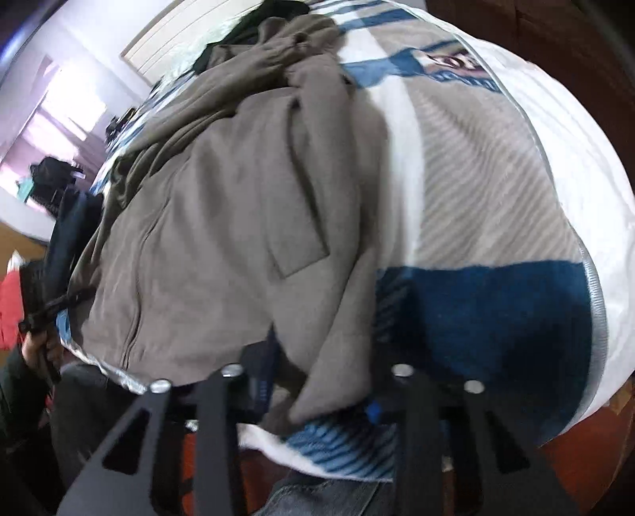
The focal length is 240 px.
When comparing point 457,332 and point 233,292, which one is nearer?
point 457,332

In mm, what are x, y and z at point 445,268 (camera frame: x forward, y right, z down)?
(108, 63, 1)

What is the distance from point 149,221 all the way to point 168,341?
0.165 metres

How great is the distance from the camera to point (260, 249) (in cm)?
13.8

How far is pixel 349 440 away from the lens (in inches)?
3.37

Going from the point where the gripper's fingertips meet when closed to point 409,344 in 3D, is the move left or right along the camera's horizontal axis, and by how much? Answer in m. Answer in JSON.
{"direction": "right", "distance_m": 0.043}

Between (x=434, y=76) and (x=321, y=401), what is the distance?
267mm

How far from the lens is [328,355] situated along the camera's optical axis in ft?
0.289

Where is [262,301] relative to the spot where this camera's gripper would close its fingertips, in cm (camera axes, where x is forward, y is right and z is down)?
(0.5, -3.2, -1.7)

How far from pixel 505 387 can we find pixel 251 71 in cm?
37.2

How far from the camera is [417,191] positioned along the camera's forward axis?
0.404 feet

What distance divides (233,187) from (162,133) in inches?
10.70

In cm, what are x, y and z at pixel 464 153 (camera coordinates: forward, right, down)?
(12.1, 9.3, -7.1)

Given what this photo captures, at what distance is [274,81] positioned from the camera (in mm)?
235

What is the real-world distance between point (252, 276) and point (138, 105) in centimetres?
265.7

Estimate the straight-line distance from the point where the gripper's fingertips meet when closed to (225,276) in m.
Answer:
0.074

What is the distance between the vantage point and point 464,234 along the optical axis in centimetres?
10.8

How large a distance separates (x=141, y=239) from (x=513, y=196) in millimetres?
350

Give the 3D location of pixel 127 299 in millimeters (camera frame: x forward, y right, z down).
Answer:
(212, -213, 38)

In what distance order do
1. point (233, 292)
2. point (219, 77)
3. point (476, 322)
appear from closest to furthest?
point (476, 322) → point (233, 292) → point (219, 77)

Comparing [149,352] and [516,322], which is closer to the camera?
[516,322]

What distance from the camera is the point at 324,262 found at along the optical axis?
0.111 metres

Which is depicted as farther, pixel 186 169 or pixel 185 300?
pixel 186 169

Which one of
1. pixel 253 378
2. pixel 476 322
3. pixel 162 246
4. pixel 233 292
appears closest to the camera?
pixel 253 378

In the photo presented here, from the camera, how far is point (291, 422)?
8.9 cm

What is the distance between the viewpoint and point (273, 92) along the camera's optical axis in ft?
0.701

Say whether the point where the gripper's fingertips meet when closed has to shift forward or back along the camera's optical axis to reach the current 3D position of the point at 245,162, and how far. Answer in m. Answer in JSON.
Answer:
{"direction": "forward", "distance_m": 0.047}
